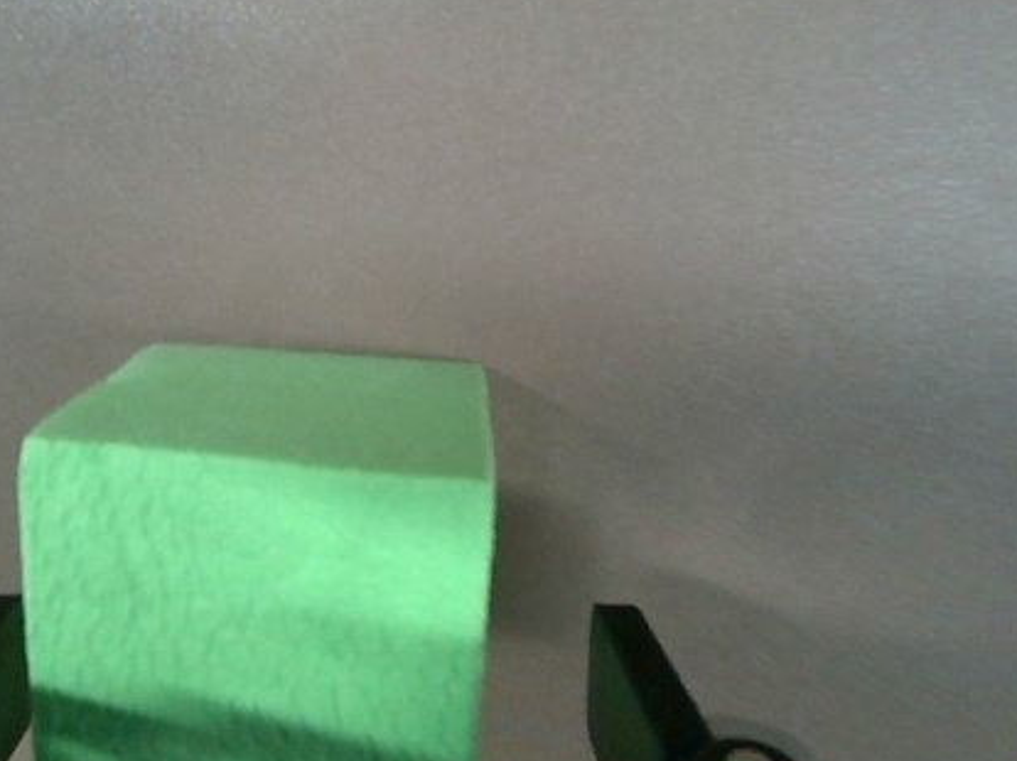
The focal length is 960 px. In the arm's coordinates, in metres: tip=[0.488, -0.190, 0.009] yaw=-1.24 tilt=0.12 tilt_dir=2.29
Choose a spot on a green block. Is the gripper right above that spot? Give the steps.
Green block: pixel (261, 602)
Going straight down, the gripper lands at: (311, 650)
Offset right in the image ≈ 0.003 m
Offset up in the image ≈ 0.032 m
Image right, in the arm's axes = (cos(yaw), sin(yaw)) = (cos(-1.24), sin(-1.24)) = (0.325, -0.946)
Image up, in the arm's axes = (-sin(yaw), cos(yaw)) = (0.946, 0.325)
Move = offset right × image right + offset up × image up = 0.003 × (0.325, -0.946) + 0.032 × (0.946, 0.325) = (0.031, 0.008) m
Goal = tip + move = (0.488, -0.190) + (0.031, 0.008) = (0.519, -0.182) m
Distance to move = √(0.031² + 0.008²) = 0.032 m
Lined up (within 0.02 m)? 0.032 ≥ 0.02, so no
